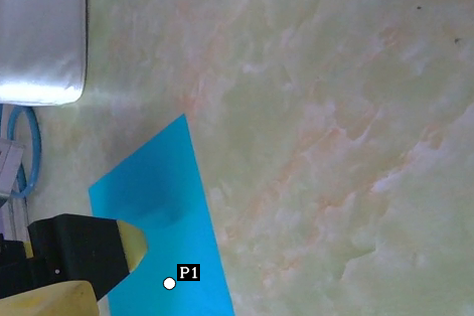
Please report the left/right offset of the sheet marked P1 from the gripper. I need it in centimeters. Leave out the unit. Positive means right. -9.2
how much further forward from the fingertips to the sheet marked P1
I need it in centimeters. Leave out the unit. 16.3
